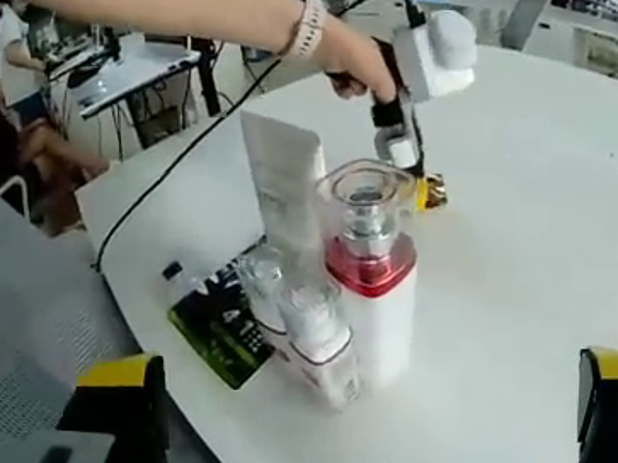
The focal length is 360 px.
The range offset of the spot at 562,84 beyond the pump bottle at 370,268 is 47.7 centimeters.
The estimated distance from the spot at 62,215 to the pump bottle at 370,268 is 172.6 centimeters.
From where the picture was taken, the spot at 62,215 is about 139.9 centimeters away.
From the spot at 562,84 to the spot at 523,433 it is 80.6 centimeters.
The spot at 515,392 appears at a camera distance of 20.9 centimeters.
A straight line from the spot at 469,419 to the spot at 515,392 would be 4.0 centimeters long.
